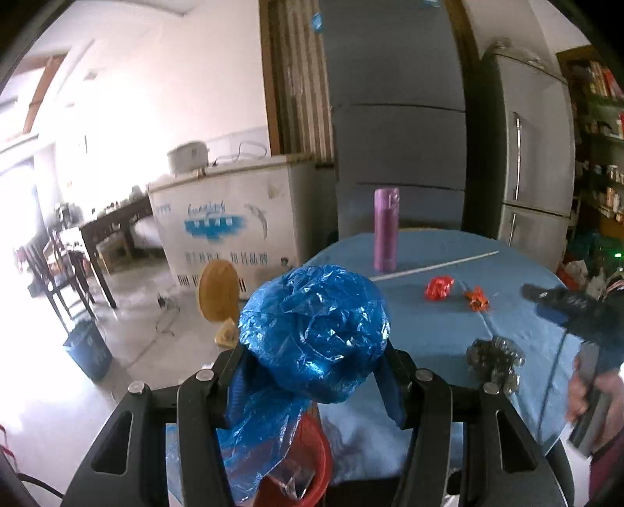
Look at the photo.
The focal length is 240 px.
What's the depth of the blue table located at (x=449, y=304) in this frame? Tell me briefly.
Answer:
The range from the camera to the blue table located at (x=449, y=304) is 46.8 centimetres.
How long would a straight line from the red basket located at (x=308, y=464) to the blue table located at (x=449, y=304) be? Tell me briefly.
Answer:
The red basket located at (x=308, y=464) and the blue table located at (x=449, y=304) are 42.7 centimetres apart.
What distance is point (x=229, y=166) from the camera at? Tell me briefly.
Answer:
In this image, the depth of point (x=229, y=166) is roughly 109.7 centimetres.
